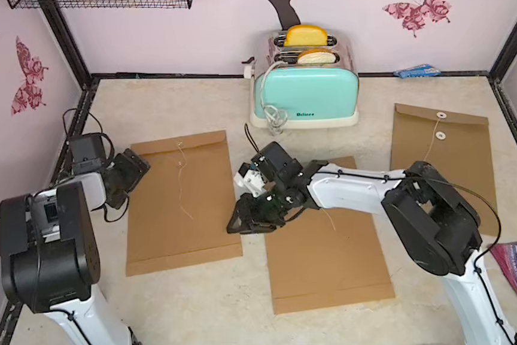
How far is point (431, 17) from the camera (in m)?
1.139
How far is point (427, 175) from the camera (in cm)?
58.6
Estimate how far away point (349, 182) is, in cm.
65.7
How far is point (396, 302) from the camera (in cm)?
84.5
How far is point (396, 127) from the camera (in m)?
1.119
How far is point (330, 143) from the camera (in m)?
1.080
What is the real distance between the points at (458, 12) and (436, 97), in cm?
23.2
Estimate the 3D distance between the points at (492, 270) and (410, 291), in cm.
17.8
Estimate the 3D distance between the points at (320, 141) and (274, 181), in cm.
31.7
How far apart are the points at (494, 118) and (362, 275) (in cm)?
57.7
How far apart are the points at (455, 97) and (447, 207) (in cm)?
69.6
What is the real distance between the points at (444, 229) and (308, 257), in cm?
39.7
